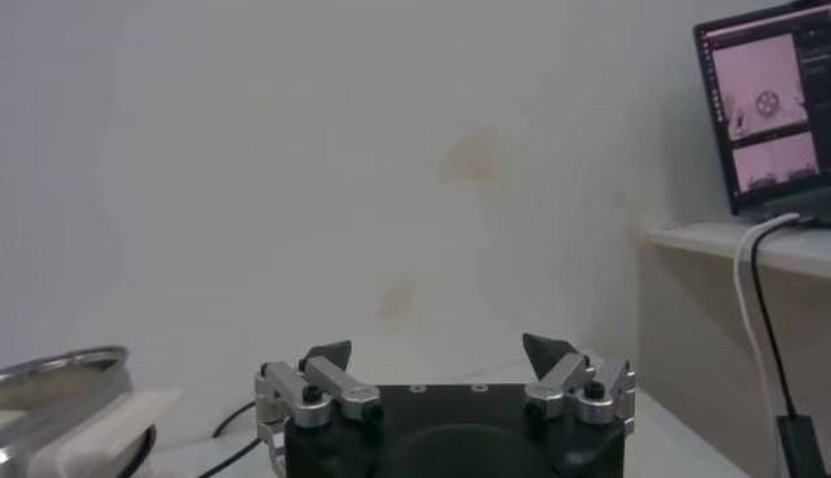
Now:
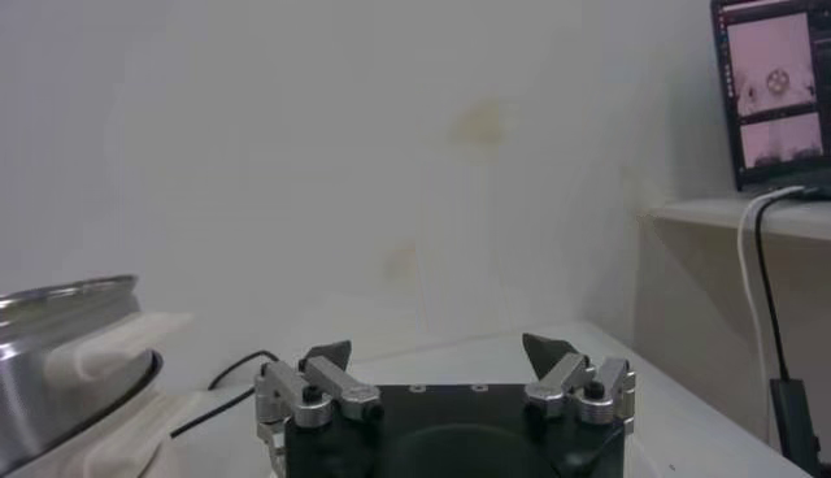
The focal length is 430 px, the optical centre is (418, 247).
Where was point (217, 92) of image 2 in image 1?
[208, 144]
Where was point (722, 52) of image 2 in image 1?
[709, 78]
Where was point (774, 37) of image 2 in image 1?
[760, 59]
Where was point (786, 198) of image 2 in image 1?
[782, 226]
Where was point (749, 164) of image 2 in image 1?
[744, 187]
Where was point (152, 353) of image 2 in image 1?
[146, 427]
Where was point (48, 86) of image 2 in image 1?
[44, 147]
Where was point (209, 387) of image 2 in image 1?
[214, 435]
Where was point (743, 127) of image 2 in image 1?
[735, 151]
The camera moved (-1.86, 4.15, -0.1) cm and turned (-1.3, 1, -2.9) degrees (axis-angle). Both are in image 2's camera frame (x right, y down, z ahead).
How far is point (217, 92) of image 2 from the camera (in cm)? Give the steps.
In image 1: (208, 144)
Lens distortion: small
With the camera's turn undone = (208, 144) rotated by (1.3, -1, 2.9) degrees = (203, 122)
Disparity in y = 122 − 92 = 30 px
Pixels from centre = 122 − 247 = -125 px
Depth = (focal length × move down − pixels from centre × move ahead) / disparity = (430 × 4.15 − (-125) × (-0.1)) / 30 = (1784.5 − 12.5) / 30 = 1772 / 30 = 59.1 cm
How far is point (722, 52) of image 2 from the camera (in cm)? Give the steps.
In image 1: (709, 78)
Lens distortion: small
With the camera's turn undone = (709, 78) rotated by (1.3, -1, 2.9) degrees = (709, 83)
Disparity in y = 83 − 52 = 31 px
Pixels from centre = 83 − 247 = -164 px
Depth = (focal length × move down − pixels from centre × move ahead) / disparity = (430 × 4.15 − (-164) × (-0.1)) / 31 = (1784.5 − 16.4) / 31 = 1768.1 / 31 = 57.0 cm
